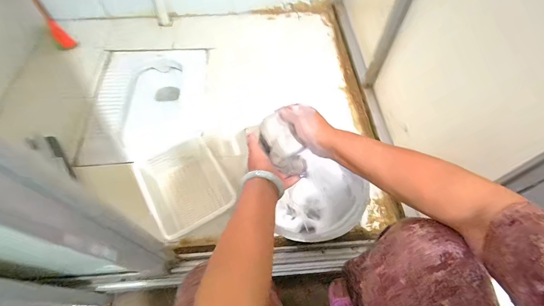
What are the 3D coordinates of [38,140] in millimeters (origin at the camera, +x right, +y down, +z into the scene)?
(-714, -37, 847)

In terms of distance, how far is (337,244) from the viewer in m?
0.724

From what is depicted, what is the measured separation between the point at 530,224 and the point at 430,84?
2.094 feet

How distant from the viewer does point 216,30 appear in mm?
1312

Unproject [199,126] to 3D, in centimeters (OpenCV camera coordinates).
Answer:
(-28.4, -10.5, 106.8)

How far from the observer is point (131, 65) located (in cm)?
119.2

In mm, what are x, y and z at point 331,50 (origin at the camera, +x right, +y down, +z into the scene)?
(283, -482, 1257)

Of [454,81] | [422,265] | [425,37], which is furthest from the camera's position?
[425,37]

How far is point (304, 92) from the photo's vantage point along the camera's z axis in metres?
1.176

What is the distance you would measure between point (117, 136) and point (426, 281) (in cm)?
98.4

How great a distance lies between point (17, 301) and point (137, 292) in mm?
236

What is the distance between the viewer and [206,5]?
1.420 m

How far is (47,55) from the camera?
1098 mm

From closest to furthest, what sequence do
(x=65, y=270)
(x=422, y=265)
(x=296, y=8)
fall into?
(x=422, y=265) → (x=65, y=270) → (x=296, y=8)

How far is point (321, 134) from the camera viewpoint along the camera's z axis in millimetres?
438

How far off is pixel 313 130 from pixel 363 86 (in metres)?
0.718

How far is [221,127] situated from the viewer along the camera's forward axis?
43.47 inches

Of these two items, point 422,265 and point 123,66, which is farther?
point 123,66

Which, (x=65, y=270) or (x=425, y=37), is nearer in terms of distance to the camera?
(x=65, y=270)

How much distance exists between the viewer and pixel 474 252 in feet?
0.998

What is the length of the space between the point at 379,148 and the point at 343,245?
1.432ft

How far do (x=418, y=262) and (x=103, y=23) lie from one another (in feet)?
4.759

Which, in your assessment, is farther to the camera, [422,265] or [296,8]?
[296,8]
